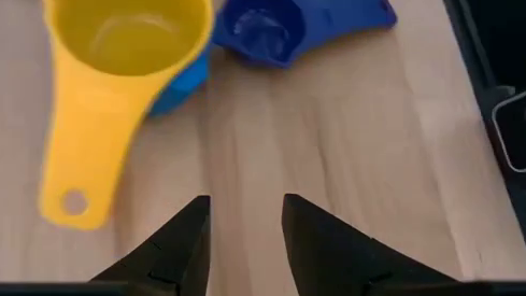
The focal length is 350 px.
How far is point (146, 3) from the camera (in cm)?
18.6
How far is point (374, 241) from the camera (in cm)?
7.4
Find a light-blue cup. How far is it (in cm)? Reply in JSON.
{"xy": [190, 79], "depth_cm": 16.5}
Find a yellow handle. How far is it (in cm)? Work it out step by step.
Location: (102, 101)
Endpoints: (69, 225), (108, 74)
Size in pixels = √((108 - 69)² + (225 - 74)²) = 156 px
Real size ≈ 6.5 cm
Distance = focal length · real size / size in pixels = 350 · 6.5 / 156 = 14.6 cm
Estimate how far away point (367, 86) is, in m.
0.219
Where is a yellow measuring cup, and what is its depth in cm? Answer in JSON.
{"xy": [129, 15], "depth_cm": 18.9}
